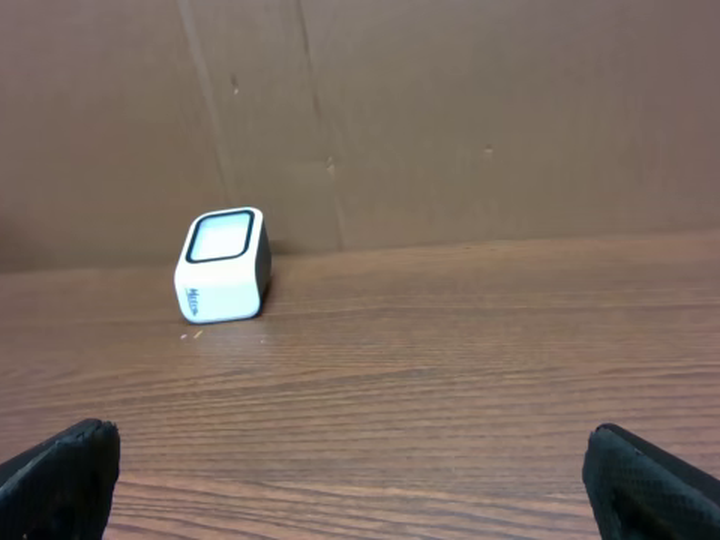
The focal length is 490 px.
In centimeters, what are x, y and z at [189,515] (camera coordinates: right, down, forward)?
(-10.9, 15.7, 30.9)

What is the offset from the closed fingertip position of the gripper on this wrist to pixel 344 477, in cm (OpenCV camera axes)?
(-0.9, 10.1, 22.3)

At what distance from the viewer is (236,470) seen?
337 millimetres

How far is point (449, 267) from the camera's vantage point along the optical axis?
56.8 centimetres

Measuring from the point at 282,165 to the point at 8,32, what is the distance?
0.40 metres

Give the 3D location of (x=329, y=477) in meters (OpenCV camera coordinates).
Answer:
(-0.020, 0.137, 0.320)

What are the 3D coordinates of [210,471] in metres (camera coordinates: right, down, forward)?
(-0.105, 0.141, 0.339)

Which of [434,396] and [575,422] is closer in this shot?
[575,422]

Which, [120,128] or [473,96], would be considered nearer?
[473,96]

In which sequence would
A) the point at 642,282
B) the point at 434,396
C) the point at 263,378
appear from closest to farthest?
the point at 434,396 → the point at 263,378 → the point at 642,282

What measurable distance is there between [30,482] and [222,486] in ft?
0.93

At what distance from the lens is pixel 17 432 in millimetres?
408

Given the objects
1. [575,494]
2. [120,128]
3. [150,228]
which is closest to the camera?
[575,494]

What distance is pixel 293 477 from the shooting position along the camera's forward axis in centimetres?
32.4

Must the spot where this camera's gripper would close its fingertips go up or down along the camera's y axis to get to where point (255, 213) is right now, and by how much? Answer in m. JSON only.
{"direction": "up", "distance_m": 0.101}

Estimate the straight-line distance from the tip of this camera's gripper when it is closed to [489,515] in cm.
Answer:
22.6

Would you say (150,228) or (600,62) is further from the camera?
(150,228)

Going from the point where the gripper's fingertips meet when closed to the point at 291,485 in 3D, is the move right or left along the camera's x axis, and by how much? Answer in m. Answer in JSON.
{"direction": "left", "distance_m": 0.043}

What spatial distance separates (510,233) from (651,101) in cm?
20.3

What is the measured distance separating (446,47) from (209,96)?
0.964ft

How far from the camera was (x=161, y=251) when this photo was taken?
0.73m

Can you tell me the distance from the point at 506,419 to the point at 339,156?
383mm

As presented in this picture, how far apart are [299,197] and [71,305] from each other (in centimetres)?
33.1

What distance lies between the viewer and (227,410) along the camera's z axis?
0.40 m

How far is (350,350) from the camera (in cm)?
44.6

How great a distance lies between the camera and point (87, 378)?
1.538ft

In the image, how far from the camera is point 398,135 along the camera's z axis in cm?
58.0
